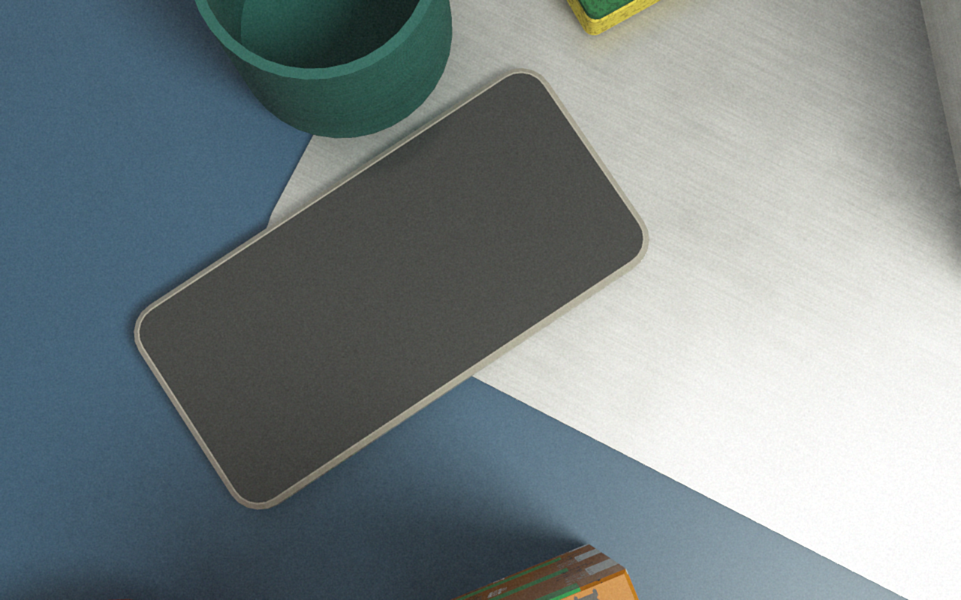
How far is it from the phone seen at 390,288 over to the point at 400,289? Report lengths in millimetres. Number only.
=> 3
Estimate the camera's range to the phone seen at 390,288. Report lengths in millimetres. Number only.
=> 541
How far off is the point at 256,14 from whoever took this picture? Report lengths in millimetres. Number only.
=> 556
